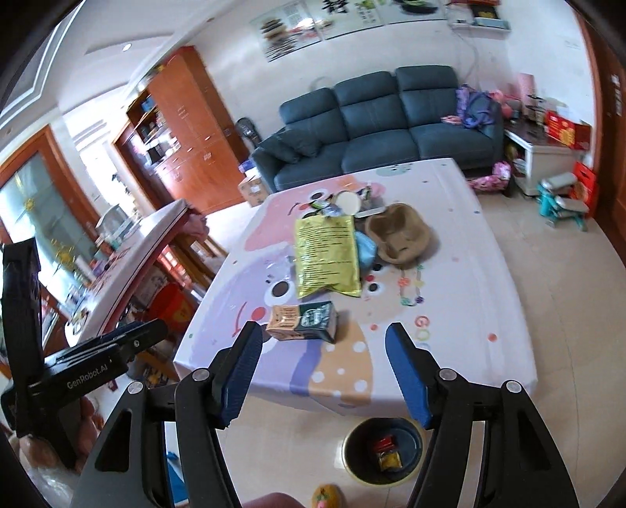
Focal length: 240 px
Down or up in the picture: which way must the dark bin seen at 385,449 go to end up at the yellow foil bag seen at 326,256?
up

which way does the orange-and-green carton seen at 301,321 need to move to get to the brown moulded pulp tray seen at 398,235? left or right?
right

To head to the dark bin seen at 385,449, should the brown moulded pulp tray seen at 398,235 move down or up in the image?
down

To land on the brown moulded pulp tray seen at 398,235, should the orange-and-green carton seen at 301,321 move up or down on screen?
up

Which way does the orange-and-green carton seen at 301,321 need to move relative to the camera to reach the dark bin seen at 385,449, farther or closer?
farther

